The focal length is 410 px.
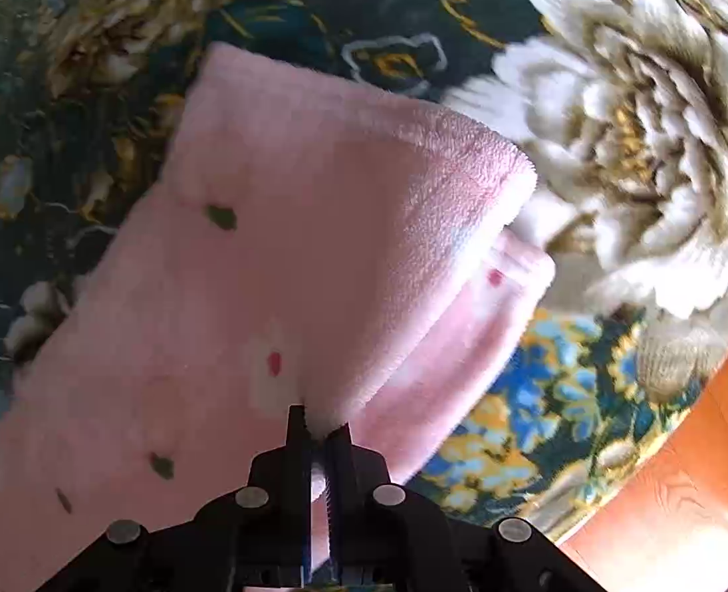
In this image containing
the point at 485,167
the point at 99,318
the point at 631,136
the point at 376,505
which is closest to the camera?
the point at 376,505

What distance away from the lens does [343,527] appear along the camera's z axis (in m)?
0.071

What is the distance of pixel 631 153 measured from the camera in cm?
17.2

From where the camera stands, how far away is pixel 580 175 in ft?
0.578

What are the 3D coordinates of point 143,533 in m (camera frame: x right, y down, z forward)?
(-0.040, 0.044, 0.059)

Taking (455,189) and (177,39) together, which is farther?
(177,39)

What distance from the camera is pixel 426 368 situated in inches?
7.05

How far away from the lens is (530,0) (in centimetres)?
18.0

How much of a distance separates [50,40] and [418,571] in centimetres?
48.0

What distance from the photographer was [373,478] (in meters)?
0.086

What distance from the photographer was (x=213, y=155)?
192mm

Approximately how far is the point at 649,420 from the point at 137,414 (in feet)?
0.920

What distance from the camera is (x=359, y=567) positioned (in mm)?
66

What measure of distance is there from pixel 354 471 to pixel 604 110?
8.21 inches

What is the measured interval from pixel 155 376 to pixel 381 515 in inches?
6.61

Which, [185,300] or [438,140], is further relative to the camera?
[185,300]

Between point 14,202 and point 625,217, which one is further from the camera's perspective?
point 14,202

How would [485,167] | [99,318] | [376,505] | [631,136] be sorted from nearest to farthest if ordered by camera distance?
[376,505]
[485,167]
[631,136]
[99,318]

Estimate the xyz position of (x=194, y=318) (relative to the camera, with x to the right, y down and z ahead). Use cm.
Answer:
(-8.3, 1.1, 18.9)

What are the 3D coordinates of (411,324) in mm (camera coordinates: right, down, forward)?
(15, 9, 124)

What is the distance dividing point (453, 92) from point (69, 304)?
27.1cm

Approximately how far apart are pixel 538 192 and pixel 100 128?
0.281 metres

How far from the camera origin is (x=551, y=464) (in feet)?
0.580
